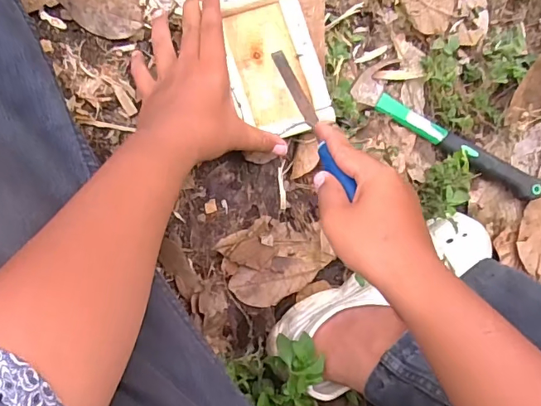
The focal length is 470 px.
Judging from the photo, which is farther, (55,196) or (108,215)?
(55,196)

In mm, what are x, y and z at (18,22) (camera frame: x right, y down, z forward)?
(-199, -143, 367)

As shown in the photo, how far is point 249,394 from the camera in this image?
0.501m

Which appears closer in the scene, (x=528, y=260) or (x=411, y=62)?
(x=411, y=62)

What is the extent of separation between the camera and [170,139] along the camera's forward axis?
13.85 inches

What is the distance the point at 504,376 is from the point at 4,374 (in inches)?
9.52

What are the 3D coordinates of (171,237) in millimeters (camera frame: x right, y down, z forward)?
(-108, 37, 516)

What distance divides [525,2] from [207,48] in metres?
0.403

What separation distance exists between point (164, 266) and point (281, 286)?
0.426 feet

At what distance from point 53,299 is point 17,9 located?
27.2cm

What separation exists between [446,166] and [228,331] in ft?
0.961

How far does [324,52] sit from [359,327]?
28.7 cm

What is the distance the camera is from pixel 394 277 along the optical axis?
31.2 cm

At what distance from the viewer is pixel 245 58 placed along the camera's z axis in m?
0.473

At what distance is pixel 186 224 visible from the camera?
520 millimetres

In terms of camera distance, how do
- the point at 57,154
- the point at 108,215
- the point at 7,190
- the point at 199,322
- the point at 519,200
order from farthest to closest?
the point at 519,200
the point at 199,322
the point at 57,154
the point at 7,190
the point at 108,215

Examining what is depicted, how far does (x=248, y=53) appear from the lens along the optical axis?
0.474 metres

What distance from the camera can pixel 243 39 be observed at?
473mm

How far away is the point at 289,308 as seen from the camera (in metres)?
0.551

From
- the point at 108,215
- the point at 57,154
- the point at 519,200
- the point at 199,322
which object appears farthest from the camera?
the point at 519,200

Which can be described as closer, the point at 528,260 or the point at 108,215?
the point at 108,215

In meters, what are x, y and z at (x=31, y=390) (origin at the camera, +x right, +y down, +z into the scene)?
(-0.100, 0.078, 0.198)

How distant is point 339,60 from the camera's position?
0.515m
